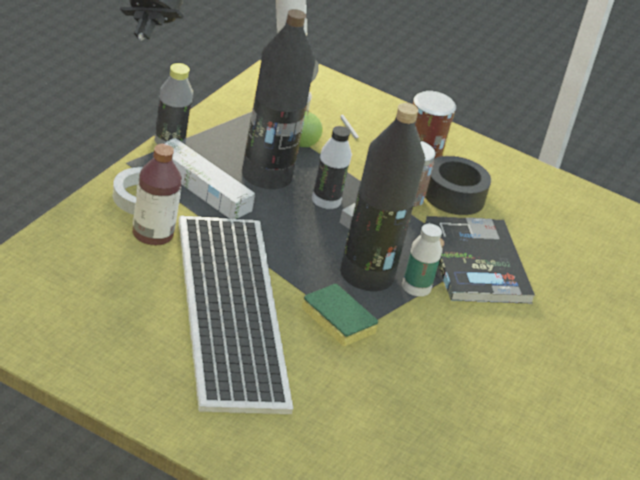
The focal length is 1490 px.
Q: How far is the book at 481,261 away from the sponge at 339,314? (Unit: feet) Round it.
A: 1 foot
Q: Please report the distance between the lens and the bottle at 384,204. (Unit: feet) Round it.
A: 7 feet
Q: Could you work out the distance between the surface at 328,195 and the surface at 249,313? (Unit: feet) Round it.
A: 1 foot
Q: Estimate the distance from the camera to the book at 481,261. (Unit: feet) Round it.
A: 8 feet
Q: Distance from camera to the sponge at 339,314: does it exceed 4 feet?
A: Yes
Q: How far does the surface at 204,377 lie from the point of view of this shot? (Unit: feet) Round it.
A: 7 feet
